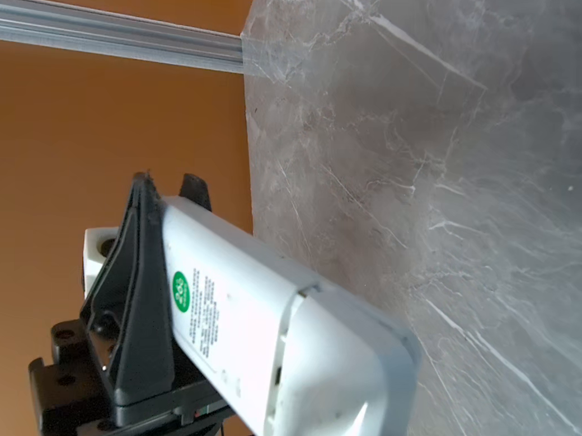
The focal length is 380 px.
Give me the range from the camera to the point at <45, 381>. Use centimeters. -> 16.1cm
Estimate depth: the point at <297, 321>. Use centimeters. -> 9.8cm
The point at <133, 99>: more than 38cm from the lens or not? -> Yes
